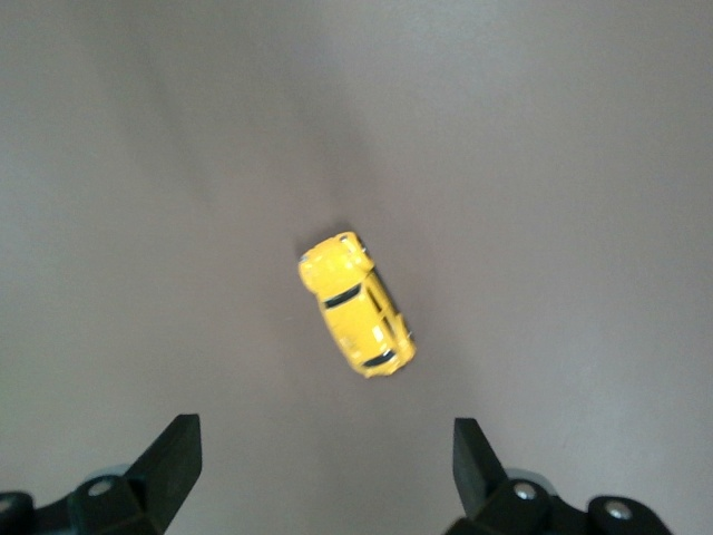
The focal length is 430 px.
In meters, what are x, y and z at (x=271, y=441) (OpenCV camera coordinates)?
(-0.070, 0.138, 0.343)

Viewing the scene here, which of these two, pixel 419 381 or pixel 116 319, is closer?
pixel 419 381

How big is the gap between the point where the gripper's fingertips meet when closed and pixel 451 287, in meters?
0.161

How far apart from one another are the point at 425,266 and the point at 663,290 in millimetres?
155

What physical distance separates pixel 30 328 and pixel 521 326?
389mm

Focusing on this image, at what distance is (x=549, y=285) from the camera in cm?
28.8

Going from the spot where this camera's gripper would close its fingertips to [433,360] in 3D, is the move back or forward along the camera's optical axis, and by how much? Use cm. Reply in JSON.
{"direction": "forward", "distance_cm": 14.7}

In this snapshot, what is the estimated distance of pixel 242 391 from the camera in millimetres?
337

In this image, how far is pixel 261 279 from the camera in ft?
1.039

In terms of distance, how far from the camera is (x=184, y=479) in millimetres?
136

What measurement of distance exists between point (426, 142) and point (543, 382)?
18.5 cm

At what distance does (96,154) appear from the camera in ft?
1.035

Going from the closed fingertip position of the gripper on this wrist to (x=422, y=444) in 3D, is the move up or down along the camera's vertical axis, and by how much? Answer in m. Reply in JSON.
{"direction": "down", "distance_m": 0.072}

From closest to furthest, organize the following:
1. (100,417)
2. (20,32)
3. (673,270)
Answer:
(673,270) < (20,32) < (100,417)

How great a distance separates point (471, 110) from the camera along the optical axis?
0.274 meters

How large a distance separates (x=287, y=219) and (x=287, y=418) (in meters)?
0.156

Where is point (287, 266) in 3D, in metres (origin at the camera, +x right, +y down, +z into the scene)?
(-0.052, -0.002, 0.312)

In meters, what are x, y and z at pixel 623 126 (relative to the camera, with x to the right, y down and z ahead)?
(0.162, -0.088, 0.263)

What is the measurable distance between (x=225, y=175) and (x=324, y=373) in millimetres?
162

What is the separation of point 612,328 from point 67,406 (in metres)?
0.433

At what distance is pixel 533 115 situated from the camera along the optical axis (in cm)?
26.9

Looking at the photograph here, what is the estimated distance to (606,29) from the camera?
0.832 ft

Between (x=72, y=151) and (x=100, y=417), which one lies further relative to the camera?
(x=100, y=417)

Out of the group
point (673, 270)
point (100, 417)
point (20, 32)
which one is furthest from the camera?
point (100, 417)

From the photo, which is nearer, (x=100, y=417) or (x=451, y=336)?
(x=451, y=336)

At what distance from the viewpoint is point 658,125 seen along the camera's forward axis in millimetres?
260

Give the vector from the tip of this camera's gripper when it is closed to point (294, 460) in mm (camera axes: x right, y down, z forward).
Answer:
(-41, 93, 179)
